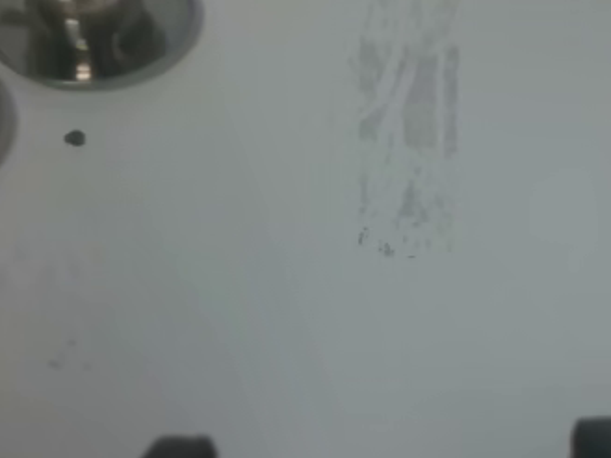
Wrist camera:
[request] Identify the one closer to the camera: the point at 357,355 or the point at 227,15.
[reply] the point at 357,355
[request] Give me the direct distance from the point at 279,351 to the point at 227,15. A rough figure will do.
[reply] 18 centimeters
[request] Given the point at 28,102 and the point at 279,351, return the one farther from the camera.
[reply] the point at 28,102
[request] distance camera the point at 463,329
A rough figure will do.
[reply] 41 centimeters
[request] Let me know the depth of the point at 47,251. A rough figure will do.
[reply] 43 centimeters
